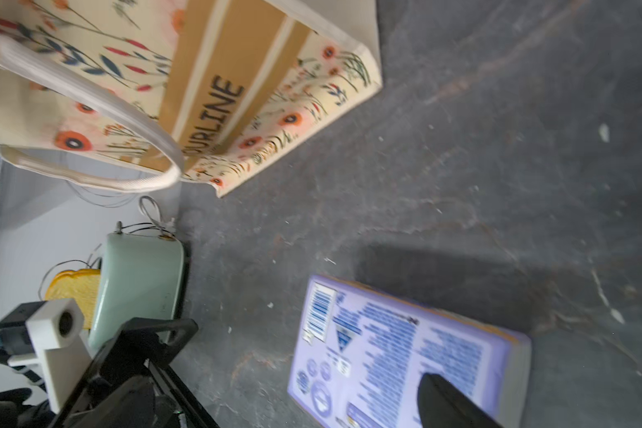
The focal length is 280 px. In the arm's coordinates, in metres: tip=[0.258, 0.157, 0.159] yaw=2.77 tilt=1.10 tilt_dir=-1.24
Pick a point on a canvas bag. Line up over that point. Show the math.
Canvas bag: at (173, 81)
Spot straight below the gripper: (421, 364)
Error right in the image ≈ -0.138 m
Error up in the image ≈ 0.209 m
Image right, in the arm's axes = (cos(yaw), sin(yaw)) = (cos(2.77), sin(2.77)) = (-0.932, 0.363)
Image up, in the arm's axes = (-sin(yaw), cos(yaw)) = (-0.363, -0.932)
Move = error right × image right + error up × image up = -0.138 × (-0.932, 0.363) + 0.209 × (-0.363, -0.932) = (0.053, -0.245) m
Goal = tip + move = (0.258, 0.157) + (0.053, -0.245) = (0.311, -0.088) m
Length of the move = √(0.053² + (-0.245)²) = 0.251 m
Lined up before moving (within 0.02 m)? 0.251 ≥ 0.02, so no
